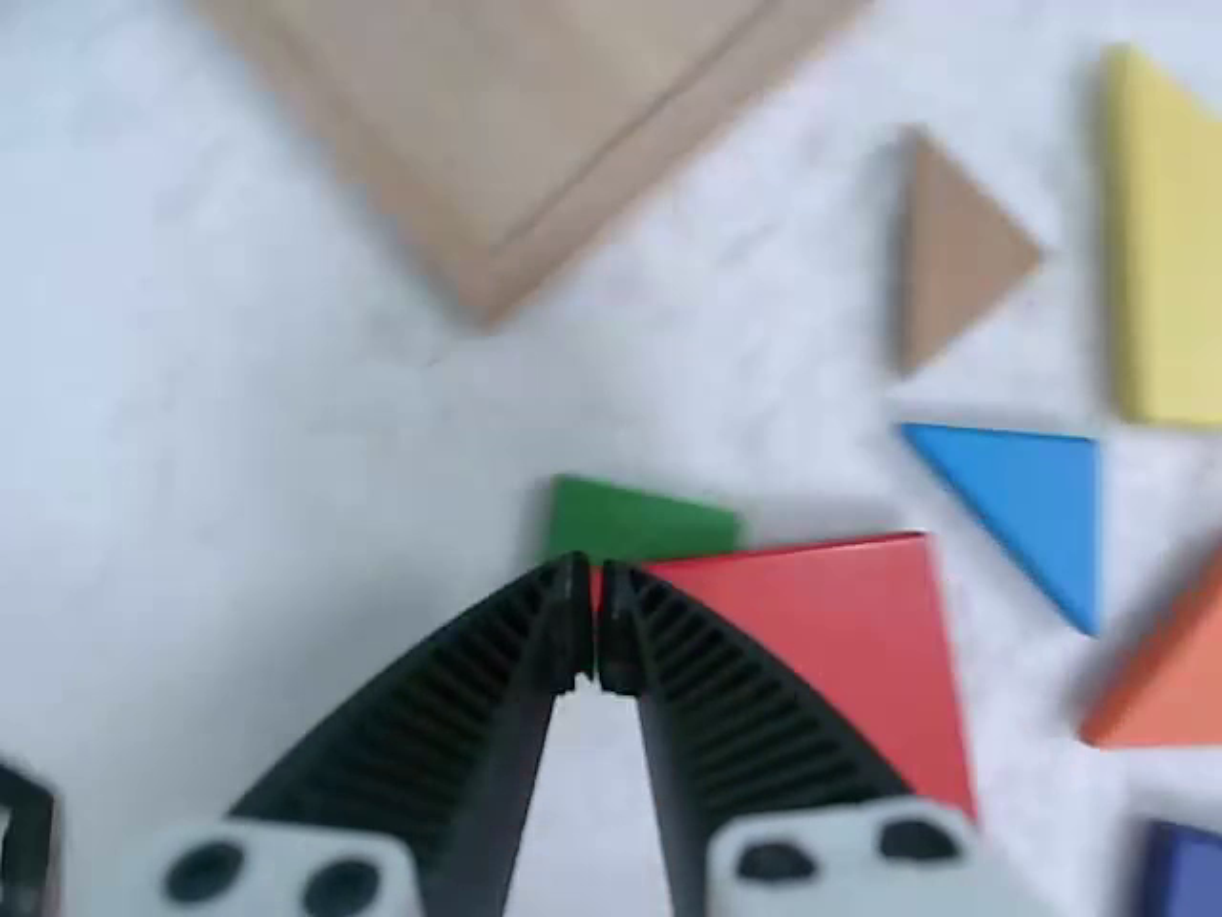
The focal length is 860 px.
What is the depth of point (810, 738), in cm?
9.2
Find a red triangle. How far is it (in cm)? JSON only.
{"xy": [821, 652], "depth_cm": 16.6}
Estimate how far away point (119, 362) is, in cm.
20.0
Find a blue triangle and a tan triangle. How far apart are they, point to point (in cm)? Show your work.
Blue triangle: at (1032, 505), depth ≈ 16.8 cm
Tan triangle: at (955, 251), depth ≈ 17.6 cm
Gap across the image ≈ 5.2 cm
Depth gap = 17.6 - 16.8 = 0.8 cm
Distance = sqrt(gap across the image^2 + depth gap^2) = sqrt(5.2^2 + 0.8^2) = 5.3 cm
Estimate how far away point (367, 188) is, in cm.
19.6
